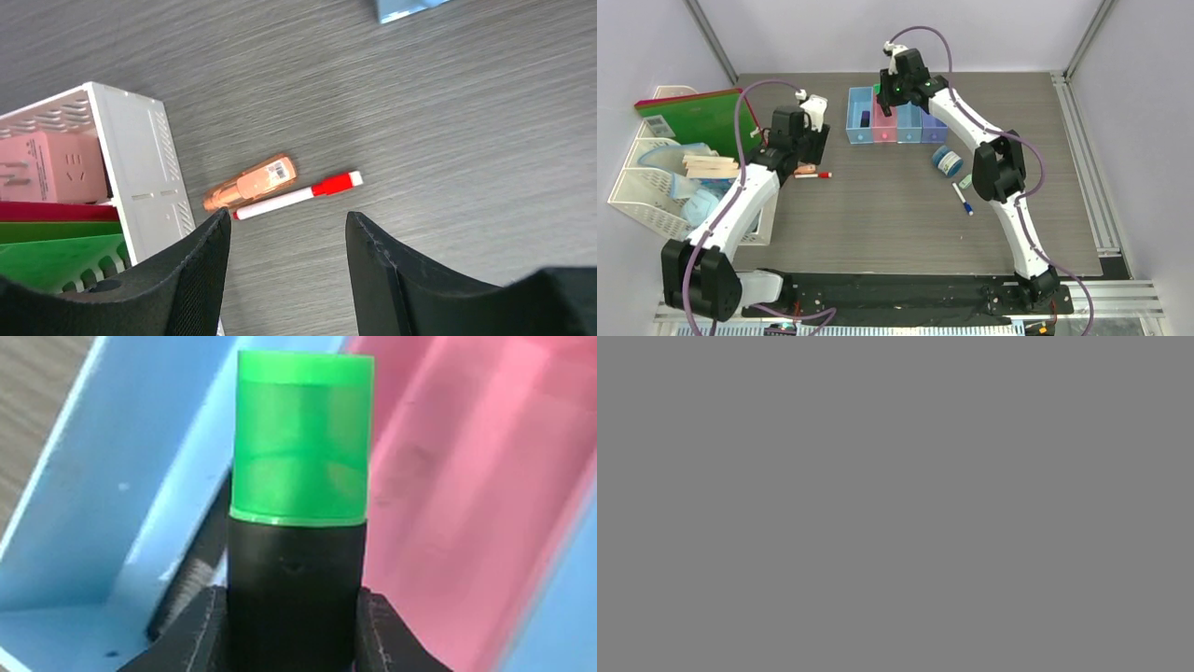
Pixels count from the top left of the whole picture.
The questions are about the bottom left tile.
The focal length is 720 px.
The width of the green cap located at <304, 437> is 25 millimetres.
Of the two, the green cap located at <304, 437> and the pink bin located at <491, 428>, the farther is the pink bin.
